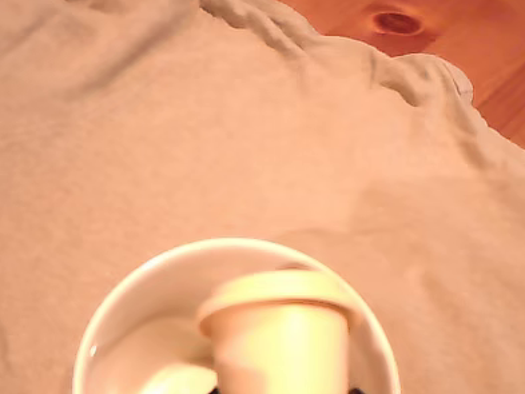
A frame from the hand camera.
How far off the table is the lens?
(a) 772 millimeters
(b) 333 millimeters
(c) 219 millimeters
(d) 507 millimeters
c
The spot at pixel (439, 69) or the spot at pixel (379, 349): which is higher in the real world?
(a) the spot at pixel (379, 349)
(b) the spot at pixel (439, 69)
a
